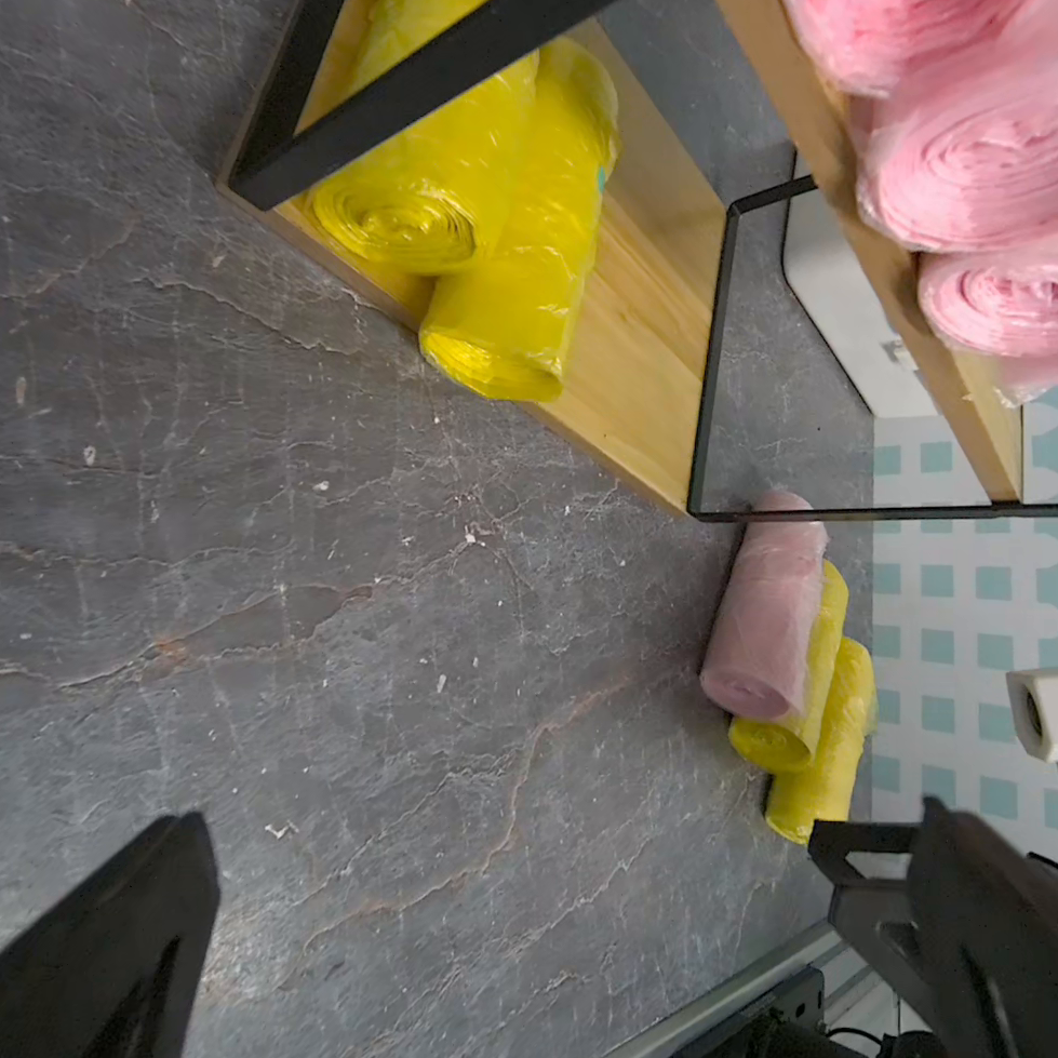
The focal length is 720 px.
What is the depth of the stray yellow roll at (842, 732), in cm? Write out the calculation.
True size: about 12.1 cm
Endpoints: (790, 840), (872, 671)
Size in the image = sqrt((872 - 790)^2 + (840 - 671)^2) = 188 px
Depth = focal length * true size / size in the image = 720 * 12.1 / 188 = 46.3 cm
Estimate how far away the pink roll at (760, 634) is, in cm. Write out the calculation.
True size: about 11.3 cm
Endpoints: (749, 719), (776, 522)
Size in the image = sqrt((776 - 749)^2 + (719 - 522)^2) = 199 px
Depth = focal length * true size / size in the image = 720 * 11.3 / 199 = 40.9 cm
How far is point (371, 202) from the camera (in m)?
0.227
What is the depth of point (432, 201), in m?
0.223
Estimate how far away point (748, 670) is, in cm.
40.5
